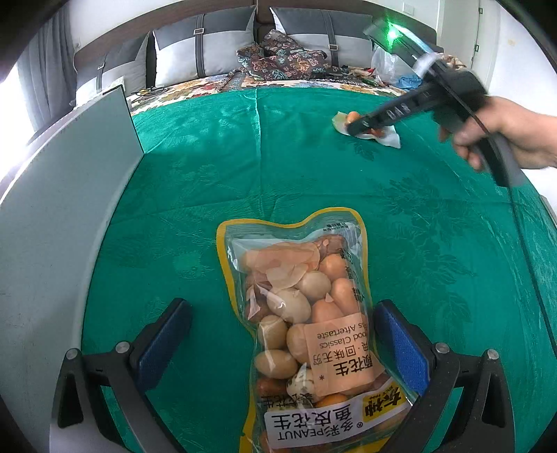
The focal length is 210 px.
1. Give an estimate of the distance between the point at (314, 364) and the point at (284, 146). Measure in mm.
195 millimetres
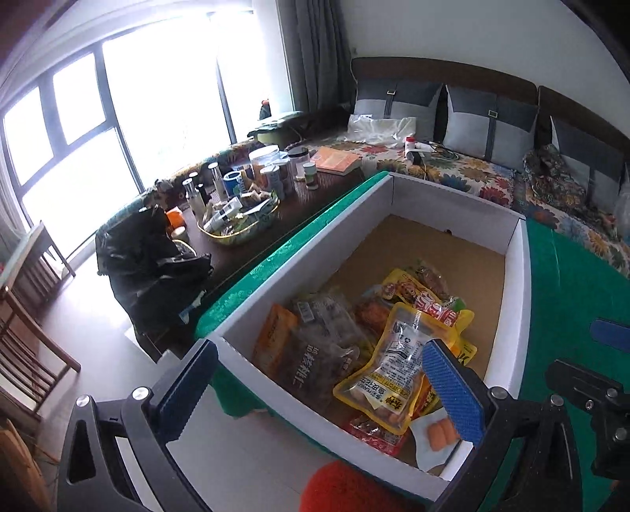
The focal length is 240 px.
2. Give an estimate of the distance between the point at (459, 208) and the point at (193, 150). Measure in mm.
2988 millimetres
